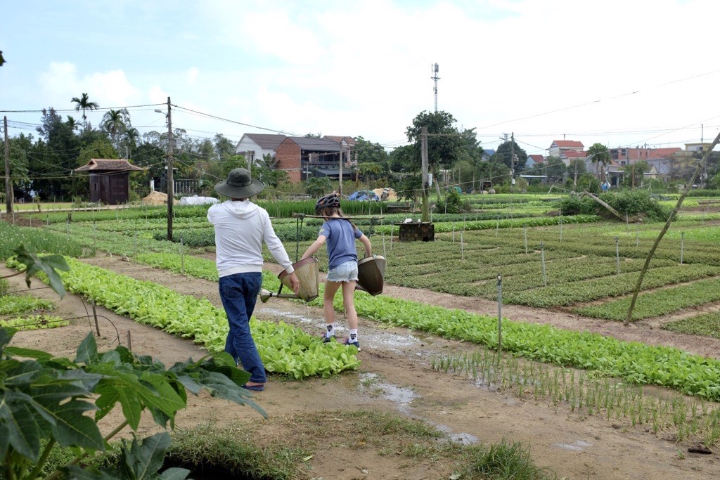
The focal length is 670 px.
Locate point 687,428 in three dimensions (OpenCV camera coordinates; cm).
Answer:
(257, 148, 525)

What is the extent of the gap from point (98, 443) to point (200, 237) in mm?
23393

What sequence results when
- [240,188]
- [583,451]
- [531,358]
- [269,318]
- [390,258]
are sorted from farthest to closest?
[390,258], [269,318], [531,358], [240,188], [583,451]

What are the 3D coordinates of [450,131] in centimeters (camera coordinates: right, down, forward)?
(515, -621, 3816)

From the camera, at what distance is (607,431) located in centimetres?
535

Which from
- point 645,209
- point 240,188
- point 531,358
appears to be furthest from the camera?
point 645,209

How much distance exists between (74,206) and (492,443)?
43.4 meters

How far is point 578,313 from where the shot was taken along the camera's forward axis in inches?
451

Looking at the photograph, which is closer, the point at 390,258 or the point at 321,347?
the point at 321,347

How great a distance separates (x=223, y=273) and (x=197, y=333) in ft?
7.67

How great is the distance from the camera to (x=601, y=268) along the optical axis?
54.2 feet

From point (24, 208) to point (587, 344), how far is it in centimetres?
4360

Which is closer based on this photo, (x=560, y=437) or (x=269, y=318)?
(x=560, y=437)

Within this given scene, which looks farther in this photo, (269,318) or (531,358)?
(269,318)

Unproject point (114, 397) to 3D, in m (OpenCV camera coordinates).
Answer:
(-0.80, 0.52, 2.19)

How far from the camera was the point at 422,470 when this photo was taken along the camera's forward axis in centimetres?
437

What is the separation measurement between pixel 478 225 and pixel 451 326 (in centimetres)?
2191

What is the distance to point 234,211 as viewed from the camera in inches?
245

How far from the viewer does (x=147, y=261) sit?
17641 mm

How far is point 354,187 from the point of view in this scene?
4266 cm

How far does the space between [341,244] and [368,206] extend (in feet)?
103

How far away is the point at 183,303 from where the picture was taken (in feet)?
32.3

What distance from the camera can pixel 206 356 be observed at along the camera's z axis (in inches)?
89.8
